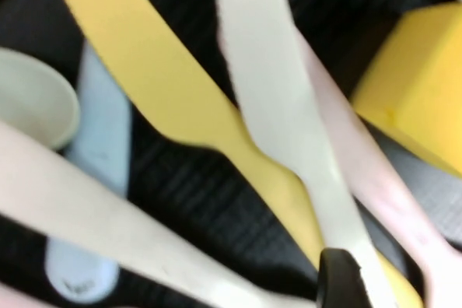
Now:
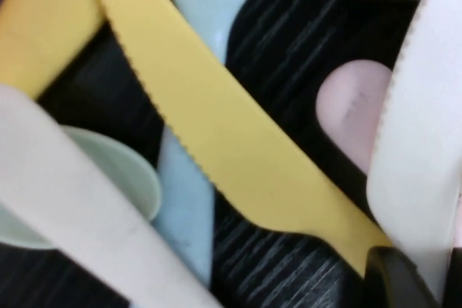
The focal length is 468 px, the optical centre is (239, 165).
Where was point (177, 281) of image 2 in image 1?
[93, 186]
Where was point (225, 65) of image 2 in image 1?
out of view
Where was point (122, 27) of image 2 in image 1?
out of view
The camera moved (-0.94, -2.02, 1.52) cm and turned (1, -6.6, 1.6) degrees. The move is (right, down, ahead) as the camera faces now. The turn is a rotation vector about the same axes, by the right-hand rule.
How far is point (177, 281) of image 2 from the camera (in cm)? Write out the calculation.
Match in image 1: (93, 186)
Lens distortion: small
Corrected for the turn = (93, 186) rotated by (-1, 6.6, -1.6) degrees = (151, 197)
Disparity in y = 197 - 281 = -84 px
Pixels from centre = 197 - 165 = 32 px
Depth = (focal length * move down - pixels from centre * move ahead) / disparity = (468 * (-2.02) - 32 * 1.52) / (-84) = (-945.36 - 48.64) / (-84) = -994 / (-84) = 11.8 cm
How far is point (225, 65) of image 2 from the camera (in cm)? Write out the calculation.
Match in image 1: out of view, so can't triangulate
Estimated depth ≈ 11.6 cm
